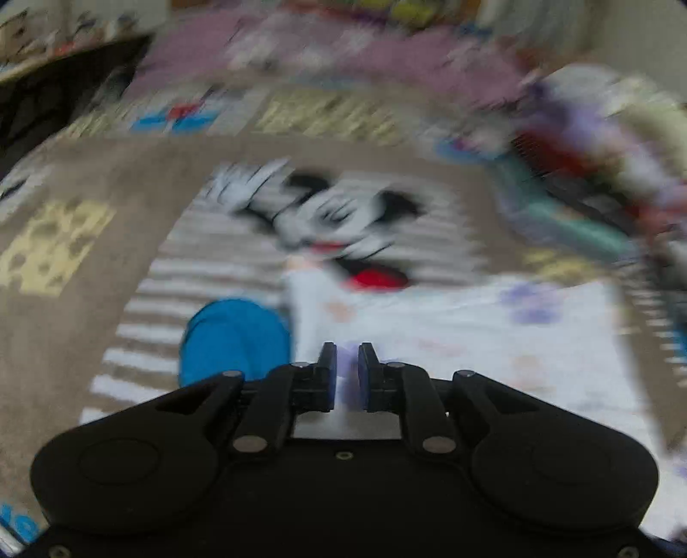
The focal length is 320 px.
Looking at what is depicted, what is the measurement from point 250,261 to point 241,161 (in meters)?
0.202

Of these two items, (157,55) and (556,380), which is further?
(157,55)

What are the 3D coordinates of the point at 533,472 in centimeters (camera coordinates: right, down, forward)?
(3.5, 3.6, 4.3)

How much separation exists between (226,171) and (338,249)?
19.6 centimetres

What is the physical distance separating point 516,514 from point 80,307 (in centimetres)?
27.9

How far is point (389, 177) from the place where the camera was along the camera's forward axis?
16.27 inches

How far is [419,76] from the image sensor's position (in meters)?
1.062

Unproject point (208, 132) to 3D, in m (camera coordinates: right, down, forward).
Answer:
(-0.227, -0.238, 0.456)

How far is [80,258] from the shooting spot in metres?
0.219

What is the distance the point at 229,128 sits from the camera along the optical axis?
47.7 centimetres

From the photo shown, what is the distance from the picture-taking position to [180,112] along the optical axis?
531 mm

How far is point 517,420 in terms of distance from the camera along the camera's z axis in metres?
0.061

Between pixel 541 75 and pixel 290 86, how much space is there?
1.188 metres

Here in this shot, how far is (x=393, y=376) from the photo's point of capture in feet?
0.348

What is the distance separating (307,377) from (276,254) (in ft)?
0.577

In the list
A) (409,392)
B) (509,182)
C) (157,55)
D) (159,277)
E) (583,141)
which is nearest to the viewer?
(409,392)

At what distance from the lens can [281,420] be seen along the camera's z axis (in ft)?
0.227

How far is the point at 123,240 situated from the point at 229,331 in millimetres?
156

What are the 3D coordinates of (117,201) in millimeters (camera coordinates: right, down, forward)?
(-259, -86, 288)

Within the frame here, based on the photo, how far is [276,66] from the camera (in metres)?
0.948

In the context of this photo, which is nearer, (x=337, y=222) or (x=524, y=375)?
(x=524, y=375)

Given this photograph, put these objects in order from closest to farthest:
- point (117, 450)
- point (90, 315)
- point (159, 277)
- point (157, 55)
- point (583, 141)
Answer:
point (117, 450) → point (90, 315) → point (159, 277) → point (583, 141) → point (157, 55)

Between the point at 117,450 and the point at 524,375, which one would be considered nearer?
the point at 117,450
